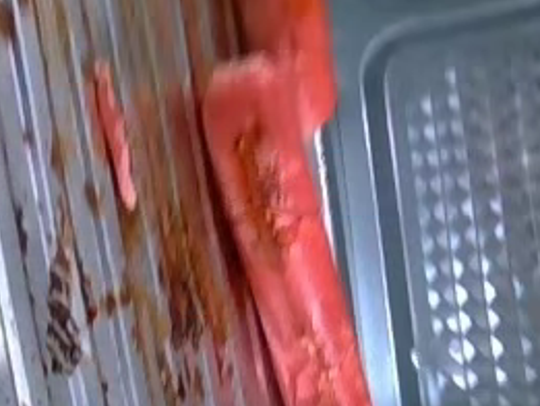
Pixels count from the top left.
[INFO] the point at <377, 52> distance to camera: 48.8 cm
[INFO] nearer item, the point at <445, 313> vs the point at <34, 121>: The point at <34, 121>
[INFO] the point at <398, 361> depth (from camera): 46.8 cm
[INFO] the point at <406, 222> z-depth: 47.8 cm
